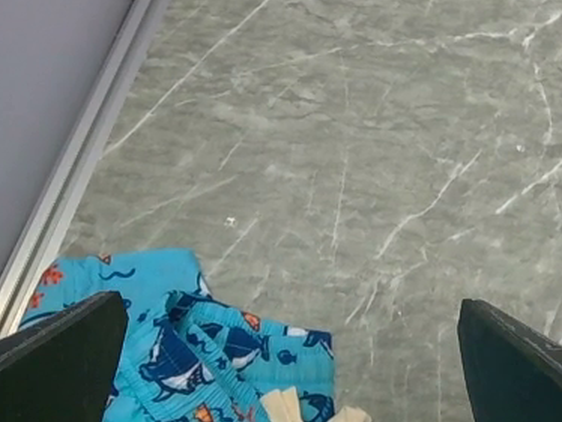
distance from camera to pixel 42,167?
~19 in
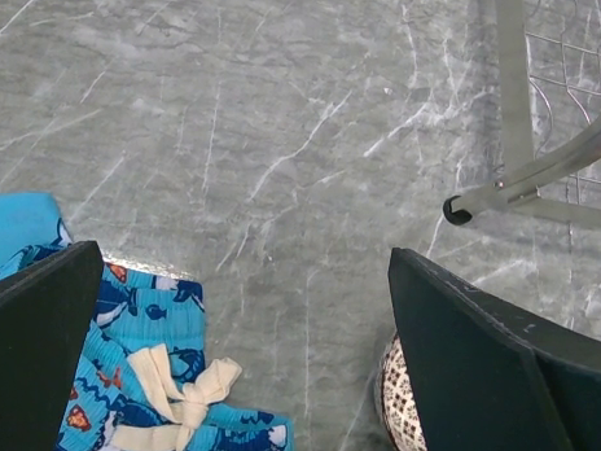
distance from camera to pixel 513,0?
~16 in
